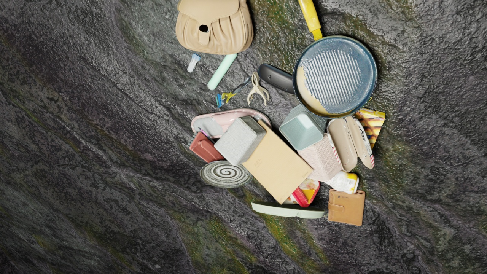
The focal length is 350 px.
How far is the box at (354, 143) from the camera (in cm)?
90.6
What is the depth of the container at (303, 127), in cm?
93.9
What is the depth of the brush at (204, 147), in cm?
113.0
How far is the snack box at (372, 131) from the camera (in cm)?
94.0
